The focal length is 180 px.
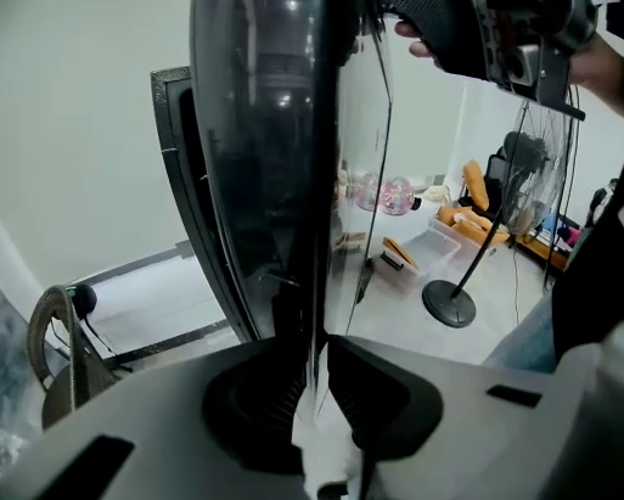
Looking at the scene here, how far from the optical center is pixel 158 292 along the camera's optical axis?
2.285 feet

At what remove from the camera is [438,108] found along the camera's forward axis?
3.752ft

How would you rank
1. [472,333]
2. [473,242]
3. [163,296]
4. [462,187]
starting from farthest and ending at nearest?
[462,187] → [473,242] → [472,333] → [163,296]

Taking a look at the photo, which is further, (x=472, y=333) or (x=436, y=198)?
(x=436, y=198)

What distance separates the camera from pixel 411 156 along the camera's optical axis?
4.215ft

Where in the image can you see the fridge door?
(273,136)

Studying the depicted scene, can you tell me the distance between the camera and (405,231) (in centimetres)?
135.6

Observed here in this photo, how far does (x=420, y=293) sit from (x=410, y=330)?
0.31 m

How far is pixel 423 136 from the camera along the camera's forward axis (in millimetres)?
1235

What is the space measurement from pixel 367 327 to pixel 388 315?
0.16m

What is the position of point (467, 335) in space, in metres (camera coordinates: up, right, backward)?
(-0.522, 0.946, -0.851)

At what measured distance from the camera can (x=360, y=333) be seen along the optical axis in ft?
3.08

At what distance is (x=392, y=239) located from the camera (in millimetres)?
1301

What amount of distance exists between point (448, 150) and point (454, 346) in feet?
6.12

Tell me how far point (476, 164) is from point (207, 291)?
2500 millimetres

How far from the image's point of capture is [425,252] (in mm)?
1390

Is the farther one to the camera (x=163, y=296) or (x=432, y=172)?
(x=432, y=172)

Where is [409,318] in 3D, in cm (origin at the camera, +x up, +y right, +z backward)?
(-41.4, 58.8, -99.2)
